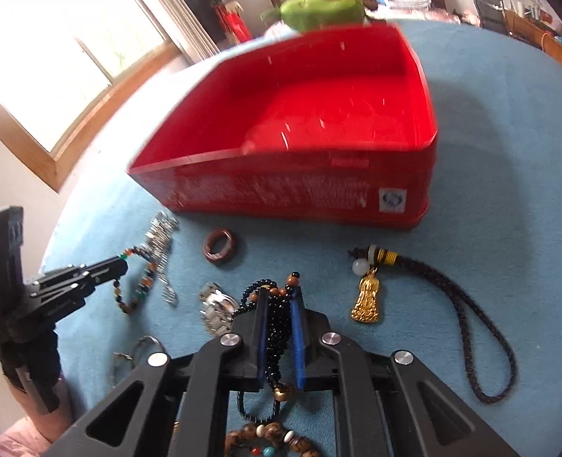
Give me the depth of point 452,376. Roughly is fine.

84 mm

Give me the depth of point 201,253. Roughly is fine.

192 mm

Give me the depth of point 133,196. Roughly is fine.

299 mm

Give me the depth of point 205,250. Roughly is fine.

181 mm

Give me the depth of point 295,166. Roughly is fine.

125 mm

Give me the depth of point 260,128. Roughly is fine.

250 mm

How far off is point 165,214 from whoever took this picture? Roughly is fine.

240 mm

